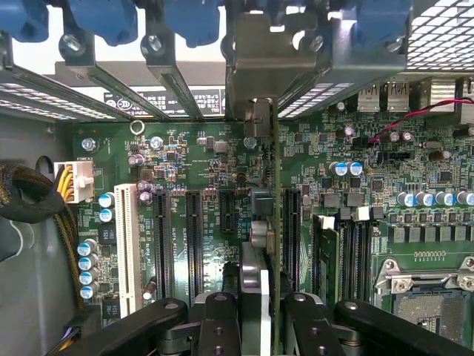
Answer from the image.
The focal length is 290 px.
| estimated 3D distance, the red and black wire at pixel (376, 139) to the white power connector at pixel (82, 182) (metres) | 0.169 |
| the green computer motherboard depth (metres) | 0.171 |
